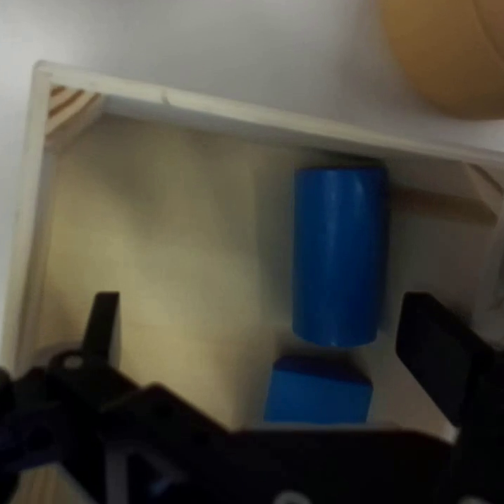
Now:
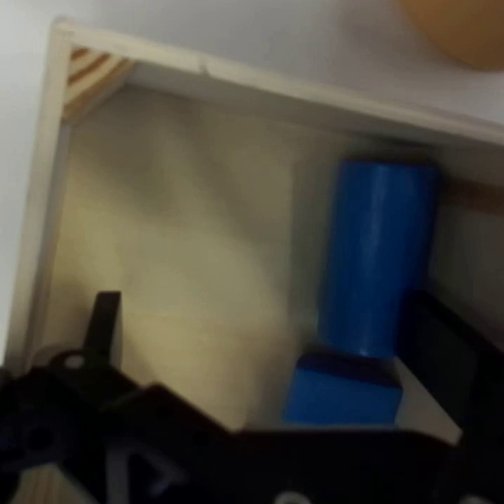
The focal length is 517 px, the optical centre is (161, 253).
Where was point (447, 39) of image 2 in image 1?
[428, 87]
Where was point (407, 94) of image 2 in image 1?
[392, 132]
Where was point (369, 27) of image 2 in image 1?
[360, 73]
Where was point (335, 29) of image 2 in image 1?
[331, 73]
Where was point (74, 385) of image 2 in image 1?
on the gripper
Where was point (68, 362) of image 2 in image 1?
on the gripper
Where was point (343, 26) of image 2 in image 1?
[338, 71]
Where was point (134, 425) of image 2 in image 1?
on the gripper
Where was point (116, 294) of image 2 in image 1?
on the gripper
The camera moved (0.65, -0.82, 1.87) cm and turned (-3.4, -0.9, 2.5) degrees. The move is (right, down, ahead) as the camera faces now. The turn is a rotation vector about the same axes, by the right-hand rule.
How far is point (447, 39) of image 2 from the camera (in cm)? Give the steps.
Match in image 1: (428, 87)
Lens distortion: small
With the camera's turn undone = (428, 87) rotated by (3.4, 0.9, -2.5) degrees = (436, 39)
Disparity in x = 436 - 447 = -11 px
Pixels from centre = 436 - 161 = 275 px
Depth = (focal length * move right - pixels from centre * move ahead) / disparity = (517 * 0.65 - 275 * 1.87) / (-11) = (336.05 - 514.25) / (-11) = -178.2 / (-11) = 16.2 cm
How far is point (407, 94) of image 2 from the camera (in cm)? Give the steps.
Match in image 1: (392, 132)
Lens distortion: small
With the camera's turn undone = (392, 132) rotated by (3.4, 0.9, -2.5) degrees = (399, 88)
Disparity in x = 399 - 407 = -8 px, too small to triangulate
Estimated depth ≈ 17.7 cm
